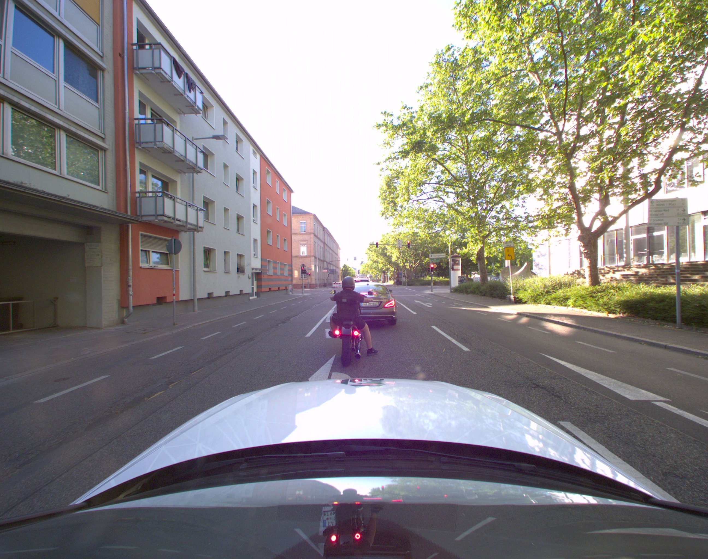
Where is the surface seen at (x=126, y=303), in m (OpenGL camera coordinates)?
(-8.37, -0.90, -9.54)

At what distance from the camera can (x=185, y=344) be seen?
6.95m

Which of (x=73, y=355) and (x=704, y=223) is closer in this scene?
(x=73, y=355)

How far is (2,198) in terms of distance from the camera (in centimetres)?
631

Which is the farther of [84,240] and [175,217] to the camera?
[175,217]

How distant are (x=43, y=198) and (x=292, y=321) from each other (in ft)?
23.9

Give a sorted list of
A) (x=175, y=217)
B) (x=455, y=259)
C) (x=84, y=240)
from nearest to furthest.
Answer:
(x=84, y=240)
(x=175, y=217)
(x=455, y=259)

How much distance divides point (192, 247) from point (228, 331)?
7.13 m

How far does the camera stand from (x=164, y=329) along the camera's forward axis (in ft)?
29.5

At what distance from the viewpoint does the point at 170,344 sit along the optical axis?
6982 mm

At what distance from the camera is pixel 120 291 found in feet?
31.1

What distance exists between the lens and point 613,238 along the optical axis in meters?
26.4

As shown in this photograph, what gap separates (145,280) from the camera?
34.0ft

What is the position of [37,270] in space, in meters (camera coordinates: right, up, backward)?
(-11.06, 0.24, -9.10)

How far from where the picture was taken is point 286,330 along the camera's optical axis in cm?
833

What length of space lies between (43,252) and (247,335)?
7.98 meters

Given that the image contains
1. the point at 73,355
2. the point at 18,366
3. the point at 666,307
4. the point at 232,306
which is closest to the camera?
the point at 18,366

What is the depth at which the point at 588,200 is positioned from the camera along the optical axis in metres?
12.1

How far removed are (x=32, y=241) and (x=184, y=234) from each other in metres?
4.70

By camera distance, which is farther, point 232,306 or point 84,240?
point 232,306

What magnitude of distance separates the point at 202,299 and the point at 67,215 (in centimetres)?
718

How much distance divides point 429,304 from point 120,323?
46.1 feet

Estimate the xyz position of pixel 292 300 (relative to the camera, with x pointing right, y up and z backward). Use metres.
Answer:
(-5.46, -1.84, -21.88)
